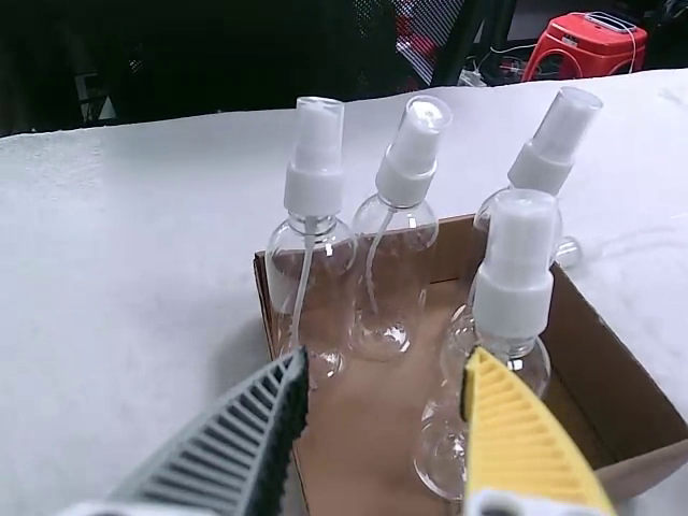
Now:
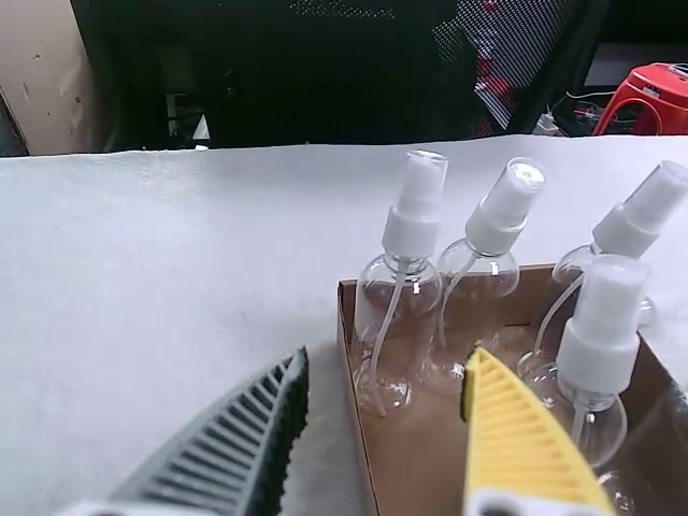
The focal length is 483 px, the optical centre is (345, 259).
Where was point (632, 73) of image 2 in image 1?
[551, 24]
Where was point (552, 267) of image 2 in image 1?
[473, 216]
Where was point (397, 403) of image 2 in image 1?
[330, 374]
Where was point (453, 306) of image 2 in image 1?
[377, 269]
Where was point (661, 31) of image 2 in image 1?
out of view
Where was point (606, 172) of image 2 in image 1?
[527, 119]
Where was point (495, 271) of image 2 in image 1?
[412, 225]
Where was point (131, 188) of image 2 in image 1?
[23, 176]
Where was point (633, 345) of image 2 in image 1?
[547, 283]
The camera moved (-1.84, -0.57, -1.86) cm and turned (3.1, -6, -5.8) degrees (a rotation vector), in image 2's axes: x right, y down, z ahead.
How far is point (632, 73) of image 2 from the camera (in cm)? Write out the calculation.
Match in image 1: (551, 24)
Lens distortion: small
With the camera's turn undone = (551, 24) rotated by (-3.1, 6, 5.8) degrees = (630, 69)
Parallax in y = 69 − 73 = -4 px, too small to triangulate
Estimated depth ≈ 157.2 cm
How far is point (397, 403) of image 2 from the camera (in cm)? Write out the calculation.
Match in image 1: (330, 374)
Lens distortion: small
With the camera's turn undone = (330, 374) rotated by (-3.1, 6, 5.8) degrees = (368, 403)
Parallax in x = 368 − 397 = -29 px
Pixels from centre = 368 − 345 = 23 px
Depth = (focal length × move right − pixels from centre × move ahead) / parallax = (483 × (-1.84) − 23 × (-1.86)) / (-29) = (-888.72 − (-42.78)) / (-29) = -845.94 / (-29) = 29.2 cm
